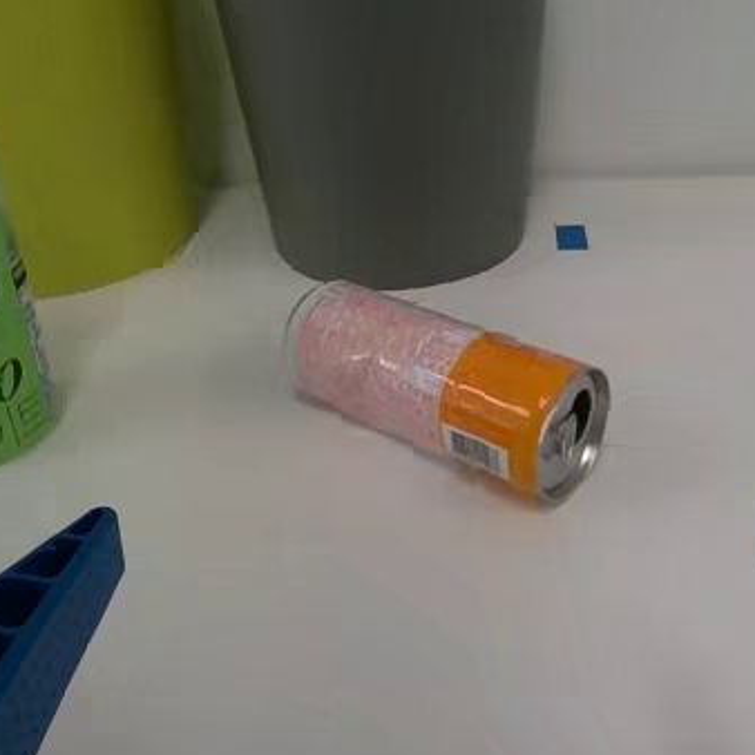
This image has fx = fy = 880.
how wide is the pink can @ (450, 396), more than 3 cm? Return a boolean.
true
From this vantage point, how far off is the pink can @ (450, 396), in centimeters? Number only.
32.4
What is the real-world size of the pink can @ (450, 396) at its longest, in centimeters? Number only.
13.4
